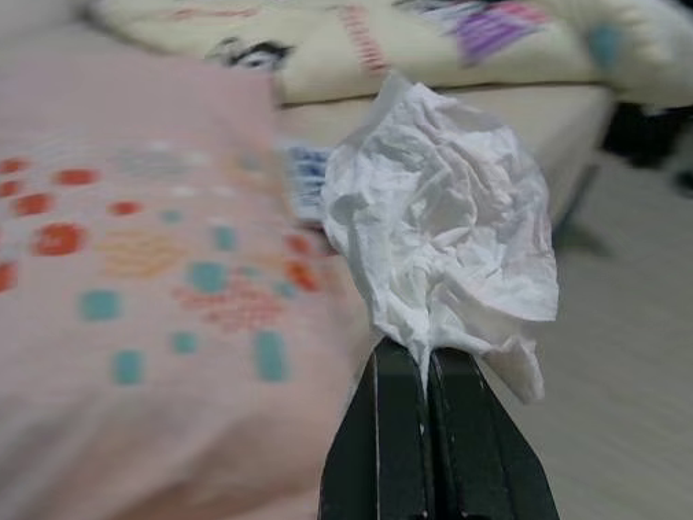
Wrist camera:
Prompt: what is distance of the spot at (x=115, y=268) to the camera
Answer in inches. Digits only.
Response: 16.3

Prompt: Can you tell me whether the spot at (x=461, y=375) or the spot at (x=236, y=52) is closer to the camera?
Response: spot at (x=461, y=375)

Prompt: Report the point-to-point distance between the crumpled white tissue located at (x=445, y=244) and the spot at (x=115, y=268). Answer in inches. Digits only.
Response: 14.0

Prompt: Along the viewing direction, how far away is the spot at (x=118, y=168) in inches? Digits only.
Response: 19.9

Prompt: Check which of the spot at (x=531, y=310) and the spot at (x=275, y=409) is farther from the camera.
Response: spot at (x=275, y=409)

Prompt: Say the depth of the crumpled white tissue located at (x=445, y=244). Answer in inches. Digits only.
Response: 4.4

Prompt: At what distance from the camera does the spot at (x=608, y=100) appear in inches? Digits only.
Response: 38.6

